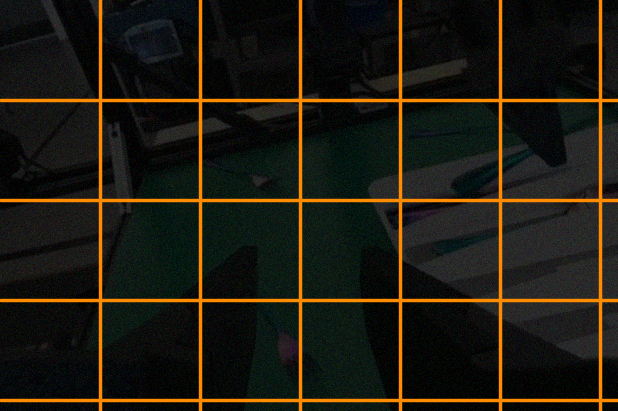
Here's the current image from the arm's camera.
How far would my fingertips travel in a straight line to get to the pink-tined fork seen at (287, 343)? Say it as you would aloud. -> twelve inches
